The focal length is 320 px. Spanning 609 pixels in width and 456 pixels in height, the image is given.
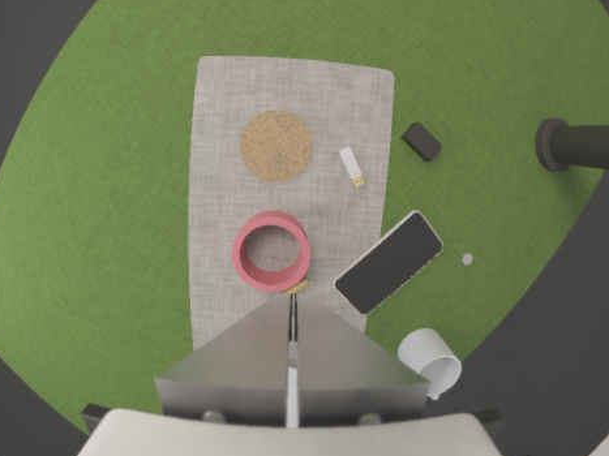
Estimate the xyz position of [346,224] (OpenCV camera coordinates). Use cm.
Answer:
(5.6, -0.4, 42.3)

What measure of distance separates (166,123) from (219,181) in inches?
4.36

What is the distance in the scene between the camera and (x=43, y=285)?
1.394ft

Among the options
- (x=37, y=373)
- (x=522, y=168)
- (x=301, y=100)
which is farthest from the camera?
(x=37, y=373)

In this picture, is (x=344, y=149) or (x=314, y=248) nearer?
(x=344, y=149)

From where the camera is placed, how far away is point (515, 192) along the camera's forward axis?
425 millimetres

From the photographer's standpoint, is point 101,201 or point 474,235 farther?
point 474,235

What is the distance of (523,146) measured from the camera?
41.0 centimetres

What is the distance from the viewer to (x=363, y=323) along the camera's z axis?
45.7cm

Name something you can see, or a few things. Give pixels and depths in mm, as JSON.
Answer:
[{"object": "plug", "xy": [351, 166], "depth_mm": 397}, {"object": "block", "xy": [421, 142], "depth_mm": 381}, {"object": "mug", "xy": [427, 351], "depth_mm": 411}, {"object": "phone", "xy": [389, 263], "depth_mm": 429}, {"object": "coaster", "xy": [275, 146], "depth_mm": 392}]

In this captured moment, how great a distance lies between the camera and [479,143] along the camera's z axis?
0.407m

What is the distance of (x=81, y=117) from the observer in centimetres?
37.1

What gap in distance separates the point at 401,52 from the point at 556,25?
13.64 inches

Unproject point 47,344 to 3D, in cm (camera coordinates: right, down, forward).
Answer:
(-50.1, 23.1, 45.1)

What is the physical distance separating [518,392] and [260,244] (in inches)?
79.71

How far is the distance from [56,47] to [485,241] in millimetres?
1714

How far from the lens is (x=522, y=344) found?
1398 millimetres

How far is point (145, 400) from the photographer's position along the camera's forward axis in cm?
48.1
